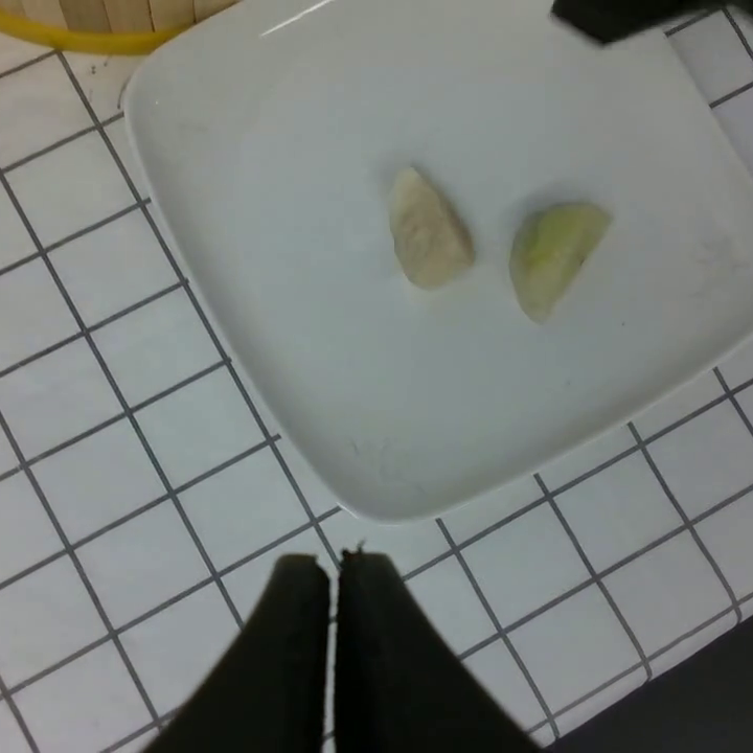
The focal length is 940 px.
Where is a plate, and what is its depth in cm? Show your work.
Pixel: (429, 395)
Edge pixels: (222, 331), (683, 69)
Size in pixels = sqrt((683 - 222)**2 + (331 - 69)**2) = 530 px
True size ~ 23.5 cm
Depth = focal length * true size / size in pixels = 940 * 23.5 / 530 = 41.7 cm
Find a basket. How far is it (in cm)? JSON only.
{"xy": [127, 38], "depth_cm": 40.9}
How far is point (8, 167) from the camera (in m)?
0.412
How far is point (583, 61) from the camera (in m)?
0.433
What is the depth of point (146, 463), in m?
0.399
